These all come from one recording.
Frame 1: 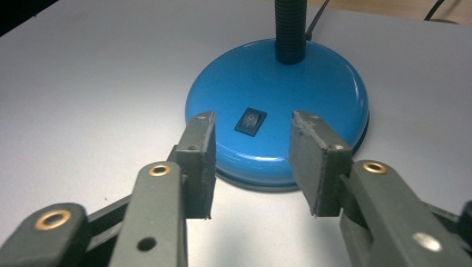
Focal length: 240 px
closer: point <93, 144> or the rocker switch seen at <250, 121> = the rocker switch seen at <250, 121>
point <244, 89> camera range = 0.19 m
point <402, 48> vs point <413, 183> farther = point <402, 48>
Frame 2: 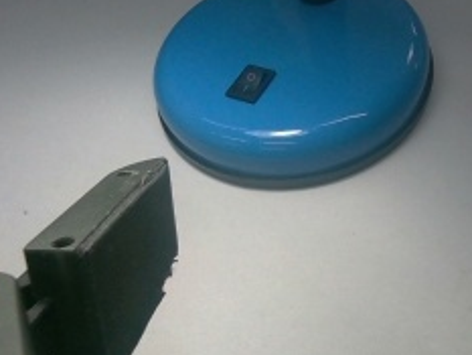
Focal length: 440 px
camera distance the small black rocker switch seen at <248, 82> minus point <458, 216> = 0.04 m
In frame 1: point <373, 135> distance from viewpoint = 0.17 m
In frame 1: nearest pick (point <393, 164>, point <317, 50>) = point <393, 164>
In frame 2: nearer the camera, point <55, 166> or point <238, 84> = point <238, 84>
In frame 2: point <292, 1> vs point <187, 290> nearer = point <187, 290>
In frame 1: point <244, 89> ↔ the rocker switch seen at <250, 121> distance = 0.03 m
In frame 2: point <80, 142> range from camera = 0.25 m
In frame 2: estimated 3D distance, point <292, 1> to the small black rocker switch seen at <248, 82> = 0.06 m
